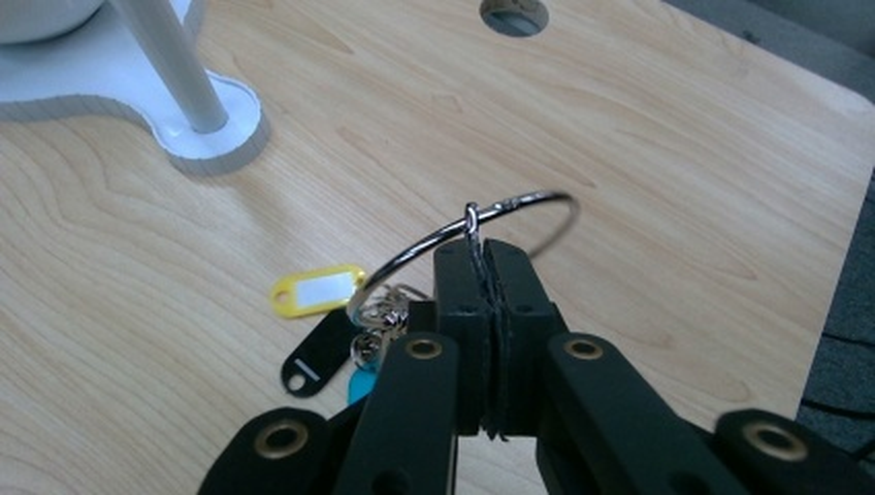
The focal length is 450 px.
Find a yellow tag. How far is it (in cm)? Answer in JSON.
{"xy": [314, 289], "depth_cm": 22.2}
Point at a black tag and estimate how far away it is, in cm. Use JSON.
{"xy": [318, 357], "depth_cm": 20.8}
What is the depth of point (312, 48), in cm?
29.1
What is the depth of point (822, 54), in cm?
122.3
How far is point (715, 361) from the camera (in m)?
0.220
